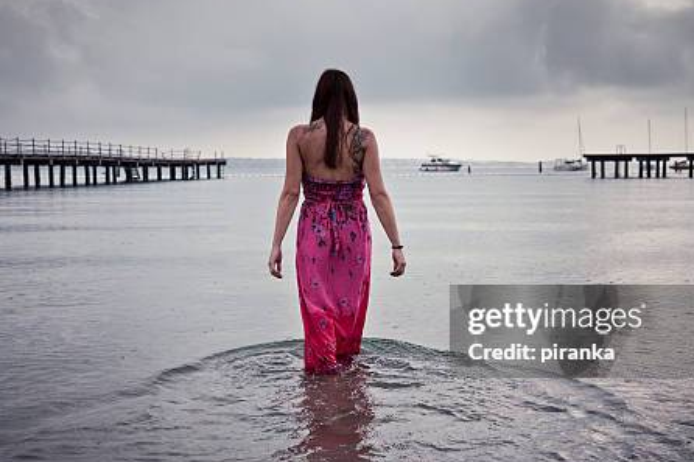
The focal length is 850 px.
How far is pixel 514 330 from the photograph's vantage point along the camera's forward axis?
7.76m

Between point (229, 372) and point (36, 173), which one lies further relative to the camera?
point (36, 173)

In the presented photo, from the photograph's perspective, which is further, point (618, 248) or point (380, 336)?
point (618, 248)

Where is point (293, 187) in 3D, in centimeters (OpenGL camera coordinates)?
(-34, 28, -546)

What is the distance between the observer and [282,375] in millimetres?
5837

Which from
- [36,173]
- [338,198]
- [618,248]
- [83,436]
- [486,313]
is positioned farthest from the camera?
[36,173]

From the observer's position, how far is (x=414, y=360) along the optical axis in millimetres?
6325

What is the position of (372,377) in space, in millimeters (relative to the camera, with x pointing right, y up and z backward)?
(174, -984, -5707)

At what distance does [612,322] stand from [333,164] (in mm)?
3990

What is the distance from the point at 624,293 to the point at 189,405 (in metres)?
6.27

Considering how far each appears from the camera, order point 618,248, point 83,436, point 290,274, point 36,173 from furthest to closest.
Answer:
point 36,173 → point 618,248 → point 290,274 → point 83,436

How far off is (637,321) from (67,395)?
203 inches

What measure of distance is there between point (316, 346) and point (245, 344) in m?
1.72

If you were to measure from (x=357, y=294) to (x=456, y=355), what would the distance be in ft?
4.39

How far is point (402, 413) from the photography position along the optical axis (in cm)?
486

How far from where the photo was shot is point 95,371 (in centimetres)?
607

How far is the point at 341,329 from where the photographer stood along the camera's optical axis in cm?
561

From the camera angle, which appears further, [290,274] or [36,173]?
[36,173]

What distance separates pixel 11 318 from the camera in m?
8.36

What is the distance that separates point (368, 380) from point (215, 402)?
1.03 meters

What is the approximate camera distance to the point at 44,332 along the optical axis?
7.62m

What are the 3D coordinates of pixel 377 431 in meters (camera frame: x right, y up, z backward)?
(0.16, -1.07, -4.50)

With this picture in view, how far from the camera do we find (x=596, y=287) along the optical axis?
10.5 m
